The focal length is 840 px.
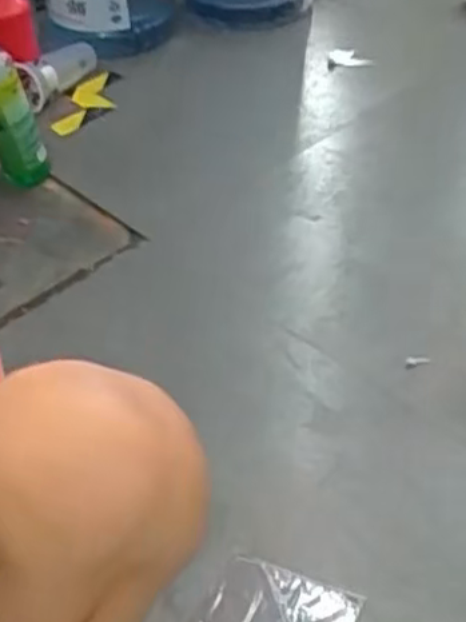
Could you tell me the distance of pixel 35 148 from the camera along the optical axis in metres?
1.30

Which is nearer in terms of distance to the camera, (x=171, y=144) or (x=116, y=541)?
(x=116, y=541)

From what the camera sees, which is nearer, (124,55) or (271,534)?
(271,534)

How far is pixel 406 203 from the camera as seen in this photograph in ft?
4.46

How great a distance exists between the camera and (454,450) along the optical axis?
36.63 inches

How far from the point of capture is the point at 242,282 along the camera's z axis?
1166 mm

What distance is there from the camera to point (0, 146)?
131.6 cm

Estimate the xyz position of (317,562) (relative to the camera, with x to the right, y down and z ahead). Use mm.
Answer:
(84, 254, 832)

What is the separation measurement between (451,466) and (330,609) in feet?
0.74

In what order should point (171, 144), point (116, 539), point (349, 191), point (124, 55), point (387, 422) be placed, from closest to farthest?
point (116, 539) → point (387, 422) → point (349, 191) → point (171, 144) → point (124, 55)

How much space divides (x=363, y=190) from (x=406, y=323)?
1.123 ft

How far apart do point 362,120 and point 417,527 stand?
0.82 meters

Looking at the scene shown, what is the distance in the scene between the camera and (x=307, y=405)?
39.11 inches

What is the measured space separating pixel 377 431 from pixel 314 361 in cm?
13.4

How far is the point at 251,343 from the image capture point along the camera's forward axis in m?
1.07

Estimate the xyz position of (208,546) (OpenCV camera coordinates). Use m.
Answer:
(-0.025, 0.243, 0.850)

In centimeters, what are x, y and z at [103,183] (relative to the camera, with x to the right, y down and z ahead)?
(-21.3, -20.8, 137.9)

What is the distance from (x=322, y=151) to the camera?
1.42 meters

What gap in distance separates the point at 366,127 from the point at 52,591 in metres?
1.23

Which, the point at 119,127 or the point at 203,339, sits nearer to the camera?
the point at 203,339

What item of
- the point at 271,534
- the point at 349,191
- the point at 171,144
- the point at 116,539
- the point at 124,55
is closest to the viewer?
the point at 116,539

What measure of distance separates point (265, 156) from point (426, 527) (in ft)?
2.48

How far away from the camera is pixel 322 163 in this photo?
4.560 ft
